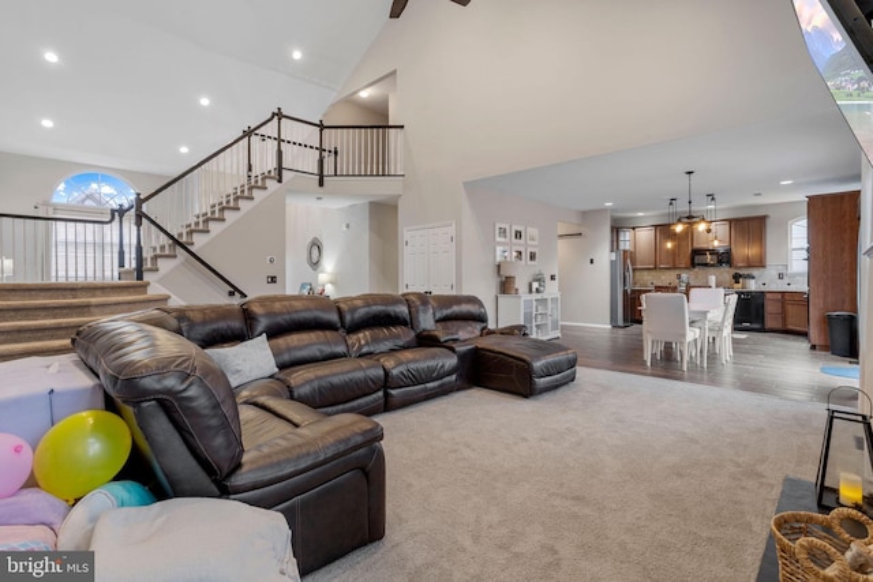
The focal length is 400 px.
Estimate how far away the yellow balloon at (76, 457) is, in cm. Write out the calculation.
Opposite edges: (35, 479), (128, 425)
Real size ≈ 33.5 cm
Apparent size = √((128 - 35)² + (479 - 425)²) = 108 px
Depth = focal length · real size / apparent size = 400 · 33.5 / 108 = 124.1 cm
